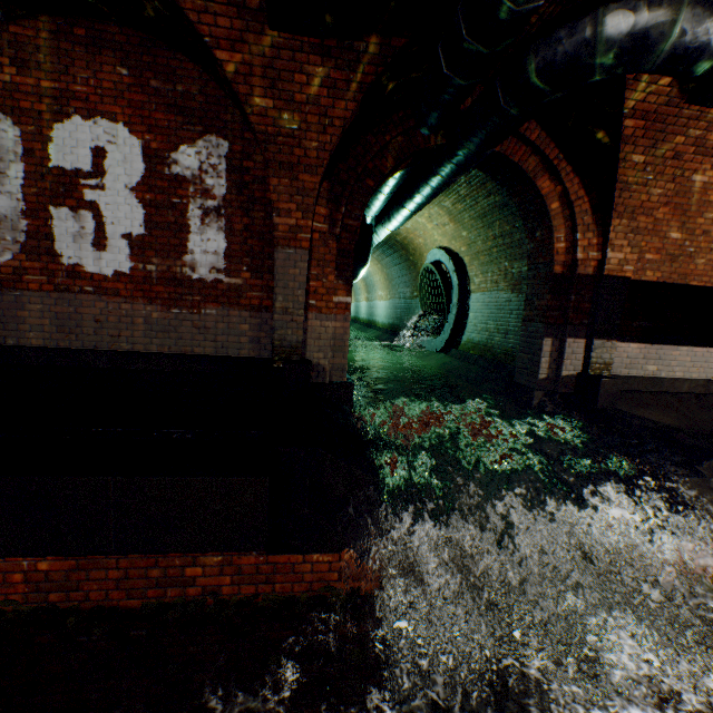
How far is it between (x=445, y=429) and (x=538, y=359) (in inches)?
81.6

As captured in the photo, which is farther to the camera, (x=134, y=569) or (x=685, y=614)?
(x=685, y=614)

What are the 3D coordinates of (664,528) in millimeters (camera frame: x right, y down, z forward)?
(3217, 1797, 3723)

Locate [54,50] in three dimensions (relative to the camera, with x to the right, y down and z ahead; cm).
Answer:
(-370, -374, 436)

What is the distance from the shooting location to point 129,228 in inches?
187

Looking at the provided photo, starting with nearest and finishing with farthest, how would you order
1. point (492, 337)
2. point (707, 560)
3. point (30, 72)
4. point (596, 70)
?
1. point (596, 70)
2. point (707, 560)
3. point (30, 72)
4. point (492, 337)

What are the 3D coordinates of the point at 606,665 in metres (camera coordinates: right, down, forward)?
(2.80, 3.46, 3.99)

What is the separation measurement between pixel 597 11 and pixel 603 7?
0.04 metres

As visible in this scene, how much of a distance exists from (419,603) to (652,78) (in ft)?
21.0

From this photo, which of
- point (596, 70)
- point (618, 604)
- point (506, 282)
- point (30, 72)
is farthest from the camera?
point (506, 282)

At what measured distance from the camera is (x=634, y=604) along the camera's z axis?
3.93m

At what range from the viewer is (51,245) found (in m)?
4.64

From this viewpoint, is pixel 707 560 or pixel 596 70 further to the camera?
pixel 707 560

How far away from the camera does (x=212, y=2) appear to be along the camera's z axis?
3.51 m

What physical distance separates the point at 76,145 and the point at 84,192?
564 millimetres

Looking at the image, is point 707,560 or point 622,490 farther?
point 707,560

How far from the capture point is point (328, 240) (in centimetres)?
501

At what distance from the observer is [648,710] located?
418cm

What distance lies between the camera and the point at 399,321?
57.7 ft

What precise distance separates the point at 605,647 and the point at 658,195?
236 inches

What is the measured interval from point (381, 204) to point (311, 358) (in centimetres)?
525

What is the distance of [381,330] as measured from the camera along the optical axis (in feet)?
69.3

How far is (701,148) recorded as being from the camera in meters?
4.87
